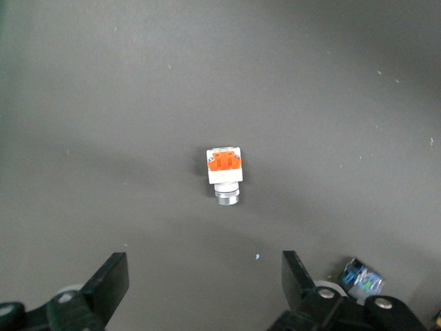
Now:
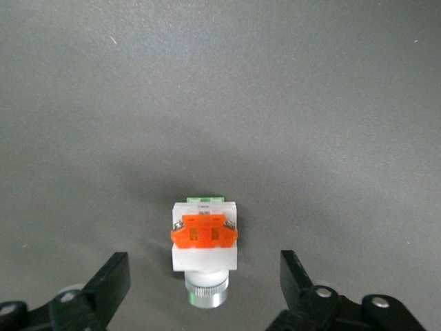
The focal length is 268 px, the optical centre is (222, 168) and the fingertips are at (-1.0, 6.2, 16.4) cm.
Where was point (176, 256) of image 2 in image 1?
[210, 175]
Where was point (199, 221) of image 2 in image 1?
[221, 155]
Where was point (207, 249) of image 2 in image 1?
[226, 170]
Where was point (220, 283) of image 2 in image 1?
[234, 190]
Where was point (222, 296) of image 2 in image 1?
[235, 198]
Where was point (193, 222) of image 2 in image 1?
[218, 156]
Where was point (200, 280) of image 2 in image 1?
[223, 188]
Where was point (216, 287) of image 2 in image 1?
[231, 192]
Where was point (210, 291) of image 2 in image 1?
[229, 194]
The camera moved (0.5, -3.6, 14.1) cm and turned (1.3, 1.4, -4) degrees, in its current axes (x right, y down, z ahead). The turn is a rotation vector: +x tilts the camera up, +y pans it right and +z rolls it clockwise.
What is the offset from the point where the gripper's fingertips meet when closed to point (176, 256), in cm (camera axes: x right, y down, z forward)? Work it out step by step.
Same point in image 1: (210, 175)
Lens distortion: small
With the camera's turn undone = (210, 175) rotated by (-1.3, -1.4, 4) degrees = (203, 180)
Shift in y = 180 - 256 = -76 px
Pixels from centre = 180 - 168 = 12 px
Depth = (focal length * move down - pixels from centre * move ahead) / shift = (268 * (-3.6) - 12 * 14.1) / (-76) = (-964.8 - 169.2) / (-76) = -1134 / (-76) = 14.9 cm
Right of the camera = (x - centre x) * depth / focal length = (176 - 222) * 14.9 / 268 = -2.6 cm
Down from the camera = (y - centre y) * depth / focal length = (256 - 168) * 14.9 / 268 = 4.9 cm
From the fingertips = (right, down, depth) - fingertips = (-2.6, 4.9, 14.9) - (-1.0, 6.2, 16.4) = (-1.6, -1.3, -1.5) cm
Would closing now pinch that exact spot? maybe
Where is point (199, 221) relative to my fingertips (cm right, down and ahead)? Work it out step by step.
Same point in image 1: (221, 155)
Lens distortion: small
With the camera's turn undone = (221, 155) rotated by (-1.3, -1.4, 4) degrees = (215, 161)
Shift in y = 161 - 221 = -60 px
Pixels from centre = 161 - 168 = -7 px
Depth = (focal length * move down - pixels from centre * move ahead) / shift = (268 * (-3.6) - (-7) * 14.1) / (-60) = (-964.8 - (-98.7)) / (-60) = -866.1 / (-60) = 14.4 cm
Right of the camera = (x - centre x) * depth / focal length = (199 - 222) * 14.4 / 268 = -1.2 cm
Down from the camera = (y - centre y) * depth / focal length = (221 - 168) * 14.4 / 268 = 2.8 cm
From the fingertips = (right, down, depth) - fingertips = (-1.2, 2.8, 14.4) - (-1.0, 6.2, 16.4) = (-0.2, -3.4, -2.0) cm
Would closing now pinch that exact spot? no
